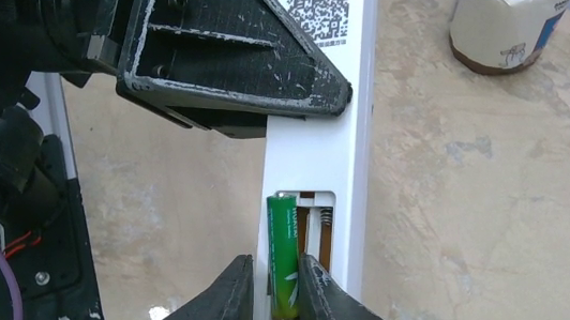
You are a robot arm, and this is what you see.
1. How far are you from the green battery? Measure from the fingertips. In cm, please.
About 0.9 centimeters straight-line.
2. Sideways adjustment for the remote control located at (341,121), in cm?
Roughly 2.2 centimeters right for the remote control.
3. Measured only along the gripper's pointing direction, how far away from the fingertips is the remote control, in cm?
Close to 3.3 centimeters.
